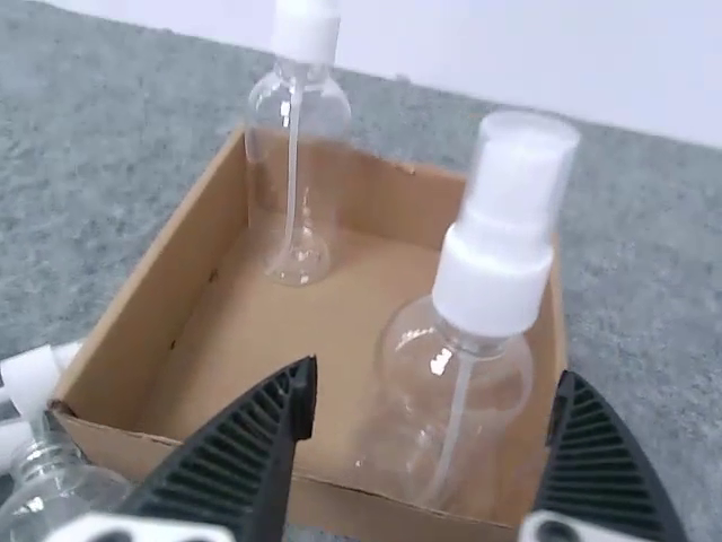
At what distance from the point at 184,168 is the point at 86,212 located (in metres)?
0.068

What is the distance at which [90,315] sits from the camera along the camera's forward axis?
10.04 inches

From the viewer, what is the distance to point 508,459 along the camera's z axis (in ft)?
0.744

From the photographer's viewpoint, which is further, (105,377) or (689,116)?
(689,116)

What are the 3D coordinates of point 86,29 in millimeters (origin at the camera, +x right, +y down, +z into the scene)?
(-246, -210, 440)

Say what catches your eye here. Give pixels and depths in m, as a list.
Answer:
- plain white wall (564, 46): 0.447 m
- cardboard box (133, 359): 0.222 m
- grey felt-like mat (68, 113): 0.360 m

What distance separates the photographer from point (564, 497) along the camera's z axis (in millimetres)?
79

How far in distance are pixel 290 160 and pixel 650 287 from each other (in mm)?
237

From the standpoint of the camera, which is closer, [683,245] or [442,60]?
[683,245]

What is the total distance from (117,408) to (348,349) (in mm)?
111

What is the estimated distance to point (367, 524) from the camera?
19.3 cm

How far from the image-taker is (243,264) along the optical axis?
298mm

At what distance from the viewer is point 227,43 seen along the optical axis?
45.7 cm

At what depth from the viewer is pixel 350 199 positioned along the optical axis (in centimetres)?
31.3

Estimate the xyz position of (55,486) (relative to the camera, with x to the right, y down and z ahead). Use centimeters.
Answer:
(-11.3, 7.6, 18.2)

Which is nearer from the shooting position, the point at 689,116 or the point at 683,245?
the point at 683,245

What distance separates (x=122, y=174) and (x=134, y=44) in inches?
6.85

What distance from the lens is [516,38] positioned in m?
0.449
